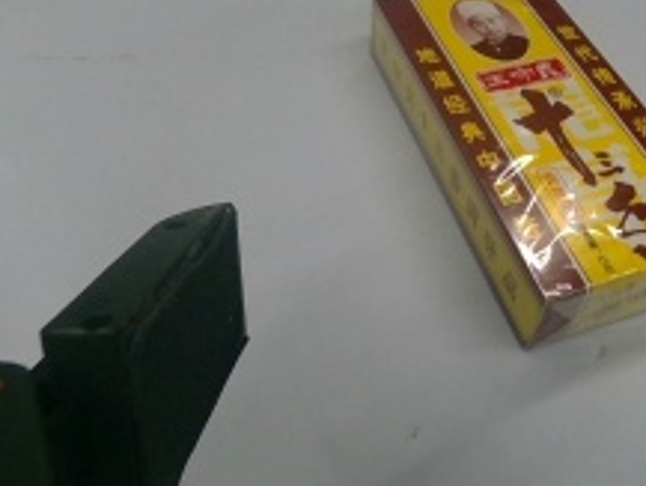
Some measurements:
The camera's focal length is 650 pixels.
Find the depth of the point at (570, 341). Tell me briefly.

Maybe 155 mm.

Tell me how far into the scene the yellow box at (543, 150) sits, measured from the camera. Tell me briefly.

Roughly 160 mm from the viewpoint.

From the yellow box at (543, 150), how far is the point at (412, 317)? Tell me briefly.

Roughly 54 mm.

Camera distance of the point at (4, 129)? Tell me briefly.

Approximately 201 mm.

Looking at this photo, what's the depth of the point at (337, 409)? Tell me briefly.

Somewhere near 148 mm.

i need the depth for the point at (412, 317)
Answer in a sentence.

Its depth is about 161 mm.

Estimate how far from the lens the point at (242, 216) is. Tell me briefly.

181 mm.

